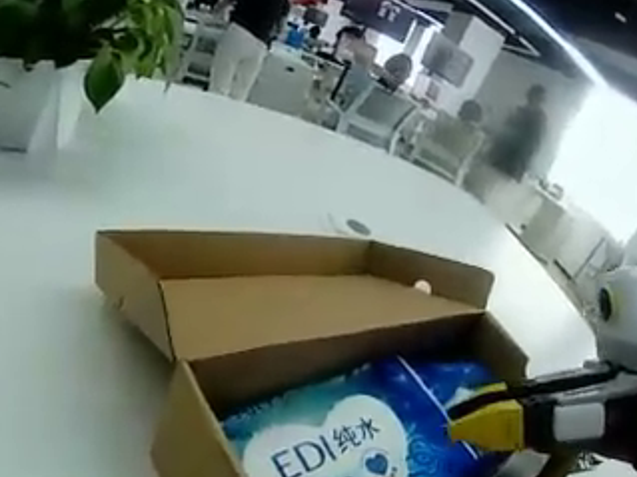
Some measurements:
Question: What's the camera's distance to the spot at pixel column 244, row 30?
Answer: The depth is 242.1 centimeters.

